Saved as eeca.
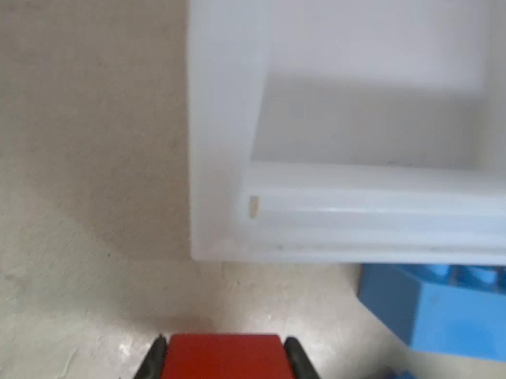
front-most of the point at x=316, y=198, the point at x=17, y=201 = point at x=316, y=198
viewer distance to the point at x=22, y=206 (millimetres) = 107
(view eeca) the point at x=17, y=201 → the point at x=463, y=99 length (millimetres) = 166
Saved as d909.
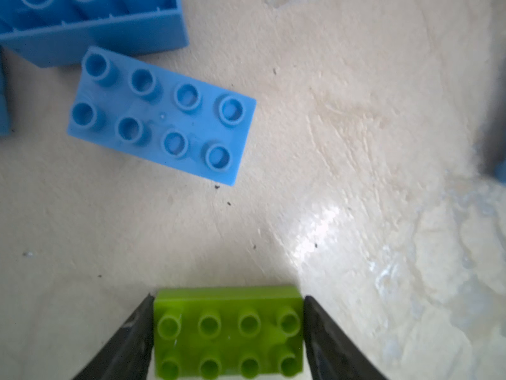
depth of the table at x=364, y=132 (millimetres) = 105
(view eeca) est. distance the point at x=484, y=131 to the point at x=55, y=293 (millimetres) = 167
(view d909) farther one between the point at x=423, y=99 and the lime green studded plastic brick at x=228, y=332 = point at x=423, y=99
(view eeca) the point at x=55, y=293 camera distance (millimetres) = 113
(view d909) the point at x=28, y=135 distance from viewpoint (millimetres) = 82
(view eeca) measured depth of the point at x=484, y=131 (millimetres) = 129
